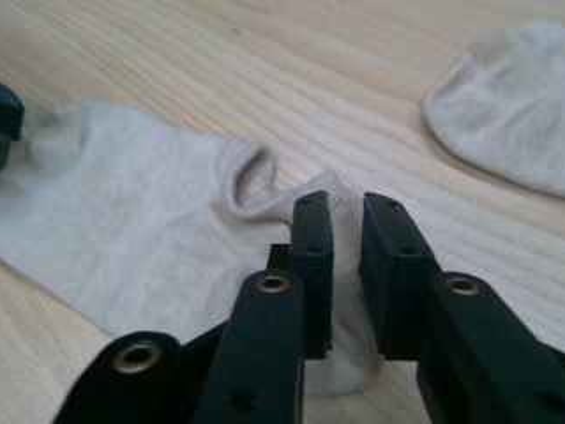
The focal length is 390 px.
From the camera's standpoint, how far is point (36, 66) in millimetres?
213

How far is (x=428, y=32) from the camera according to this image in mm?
177

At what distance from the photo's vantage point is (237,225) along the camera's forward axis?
123 mm

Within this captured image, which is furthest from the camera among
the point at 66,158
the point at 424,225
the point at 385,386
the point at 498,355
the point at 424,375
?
the point at 66,158

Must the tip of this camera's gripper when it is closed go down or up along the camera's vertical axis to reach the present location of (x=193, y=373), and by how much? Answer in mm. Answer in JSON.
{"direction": "down", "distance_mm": 20}

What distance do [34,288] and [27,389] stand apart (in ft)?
0.105

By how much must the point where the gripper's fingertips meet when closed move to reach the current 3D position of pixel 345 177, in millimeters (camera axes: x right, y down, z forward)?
(6, -19, 32)

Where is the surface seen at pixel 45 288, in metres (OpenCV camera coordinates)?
(-0.077, 0.025, 0.131)

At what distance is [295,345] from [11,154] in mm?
168

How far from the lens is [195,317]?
0.102m

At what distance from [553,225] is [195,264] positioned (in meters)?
0.115

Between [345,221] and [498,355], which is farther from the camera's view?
[345,221]

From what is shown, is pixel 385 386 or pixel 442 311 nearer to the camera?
pixel 442 311

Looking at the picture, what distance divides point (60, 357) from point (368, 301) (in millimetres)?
100

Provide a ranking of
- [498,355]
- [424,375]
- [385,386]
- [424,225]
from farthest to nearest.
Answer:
[424,225] > [385,386] > [424,375] > [498,355]

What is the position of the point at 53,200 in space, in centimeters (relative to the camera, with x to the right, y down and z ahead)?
(-8.4, -0.4, 14.8)

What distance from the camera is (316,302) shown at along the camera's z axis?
7.7 cm

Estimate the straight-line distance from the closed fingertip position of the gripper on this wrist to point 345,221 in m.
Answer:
0.006

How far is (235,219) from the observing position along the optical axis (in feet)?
0.405

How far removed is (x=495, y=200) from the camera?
0.128 m

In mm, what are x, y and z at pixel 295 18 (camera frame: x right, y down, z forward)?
(7, -100, 198)

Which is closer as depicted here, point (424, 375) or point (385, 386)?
point (424, 375)

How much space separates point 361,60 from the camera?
174mm

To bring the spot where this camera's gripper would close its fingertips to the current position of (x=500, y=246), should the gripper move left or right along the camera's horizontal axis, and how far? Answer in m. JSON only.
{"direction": "right", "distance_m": 0.053}

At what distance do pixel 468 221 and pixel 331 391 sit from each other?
73 mm

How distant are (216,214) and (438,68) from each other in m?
0.117

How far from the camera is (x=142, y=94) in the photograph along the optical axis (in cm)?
18.7
